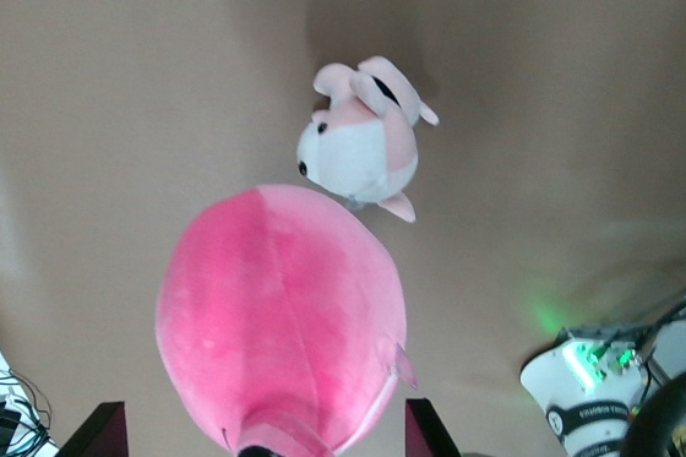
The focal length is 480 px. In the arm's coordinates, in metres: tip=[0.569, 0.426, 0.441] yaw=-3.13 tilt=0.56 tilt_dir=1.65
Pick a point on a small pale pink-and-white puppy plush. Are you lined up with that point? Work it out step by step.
Small pale pink-and-white puppy plush: pixel (361, 147)
Spot straight below the gripper: (264, 220)
Offset right in the picture ~ 0.087 m
Offset up in the picture ~ -0.062 m, ignoring height (the point only appears above the landing spot because of the viewpoint)
Picture right, in the arm's axes = (cos(yaw), sin(yaw)) = (cos(-3.13), sin(-3.13)) = (-1.000, -0.012)
Picture up, in the arm's axes = (-sin(yaw), cos(yaw)) = (0.012, -1.000)
Move = offset right * picture right + offset up * picture up = 0.087 * (-1.000, -0.012) + (-0.062) * (0.012, -1.000) = (-0.088, 0.061) m
New position = tip + move = (0.569, 0.426) + (-0.088, 0.061) = (0.481, 0.487) m
Distance to move = sqrt((-0.088)**2 + 0.061**2) = 0.107 m
Lined up (within 0.02 m)? 0.107 >= 0.02, so no
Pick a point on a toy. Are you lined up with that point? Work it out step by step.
Toy: pixel (283, 320)
Spot straight below the gripper: (264, 220)
Offset right in the picture ~ 0.008 m
Offset up in the picture ~ -0.019 m
Picture right, in the arm's axes = (cos(yaw), sin(yaw)) = (cos(-3.13), sin(-3.13)) = (-1.000, -0.012)
Picture up, in the arm's axes = (-sin(yaw), cos(yaw)) = (0.012, -1.000)
Move = offset right * picture right + offset up * picture up = 0.008 * (-1.000, -0.012) + (-0.019) * (0.012, -1.000) = (-0.008, 0.019) m
New position = tip + move = (0.569, 0.426) + (-0.008, 0.019) = (0.561, 0.445) m
Distance to move = sqrt((-0.008)**2 + 0.019**2) = 0.021 m
Lined up (within 0.02 m)? 0.021 >= 0.02, so no
